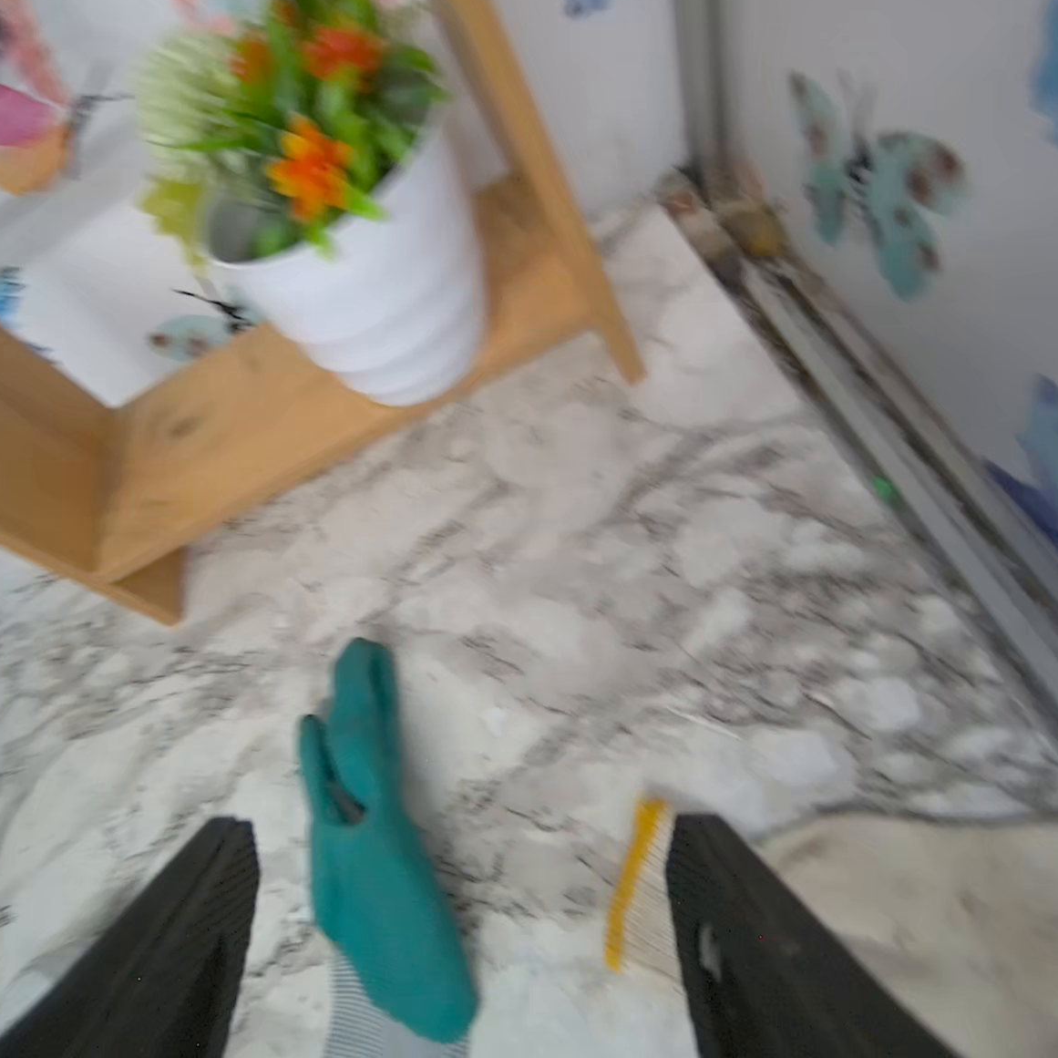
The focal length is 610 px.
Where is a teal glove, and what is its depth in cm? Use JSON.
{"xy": [383, 915], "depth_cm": 27.5}
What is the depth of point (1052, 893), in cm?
21.1
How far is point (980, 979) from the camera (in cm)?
20.7
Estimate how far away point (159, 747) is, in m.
0.404
